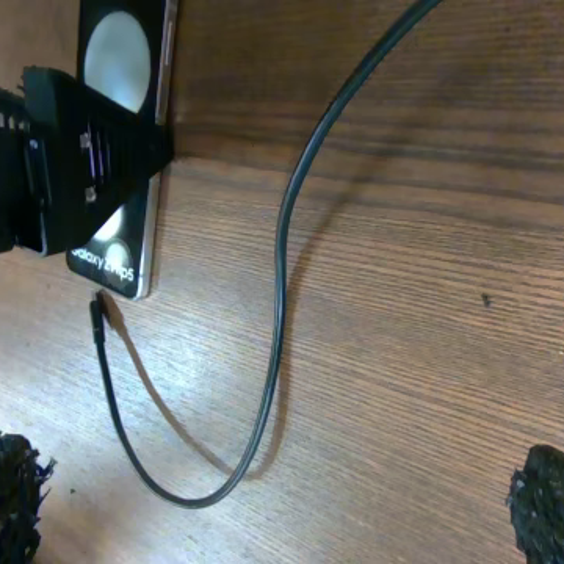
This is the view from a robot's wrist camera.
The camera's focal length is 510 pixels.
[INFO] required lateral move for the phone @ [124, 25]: left
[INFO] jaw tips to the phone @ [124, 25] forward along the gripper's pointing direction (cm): 21.5
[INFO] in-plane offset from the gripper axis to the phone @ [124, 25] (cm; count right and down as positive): -8.2, -8.2
